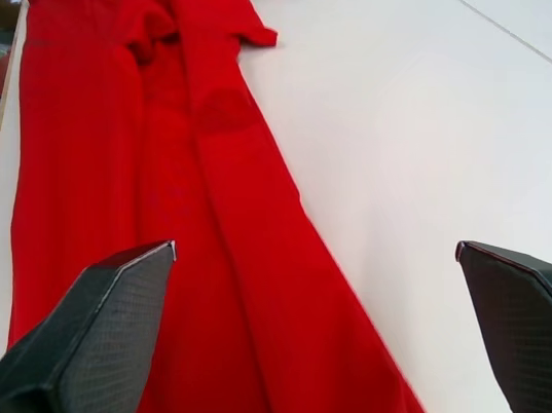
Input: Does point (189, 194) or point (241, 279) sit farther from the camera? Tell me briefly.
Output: It's point (189, 194).
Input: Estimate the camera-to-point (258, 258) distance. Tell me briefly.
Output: About 171 millimeters.
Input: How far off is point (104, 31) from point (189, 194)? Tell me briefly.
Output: 177 millimeters
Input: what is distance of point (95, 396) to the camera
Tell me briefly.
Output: Its depth is about 63 millimeters.
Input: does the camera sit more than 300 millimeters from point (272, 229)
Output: No
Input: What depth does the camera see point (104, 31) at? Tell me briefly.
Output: Somewhere near 304 millimeters.
